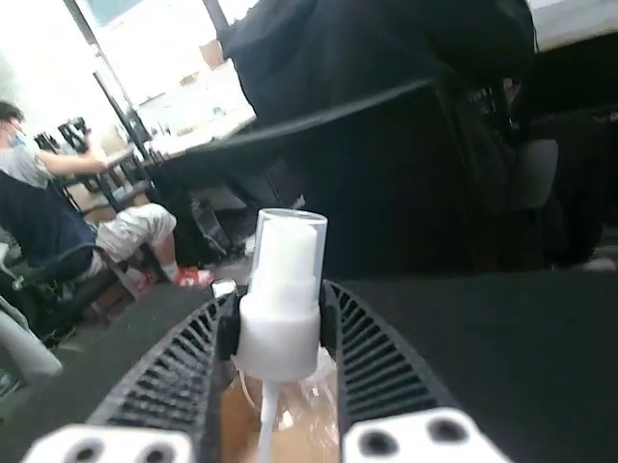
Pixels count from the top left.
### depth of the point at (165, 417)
approx. 8.1 centimeters

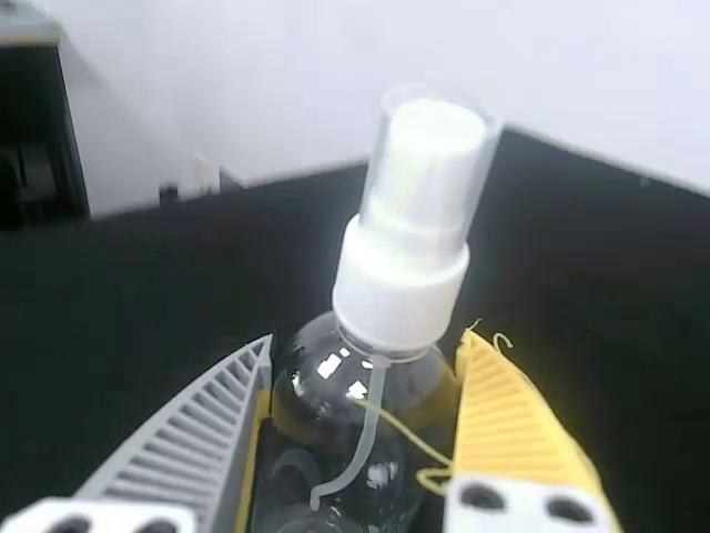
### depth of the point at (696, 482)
approx. 22.2 centimeters

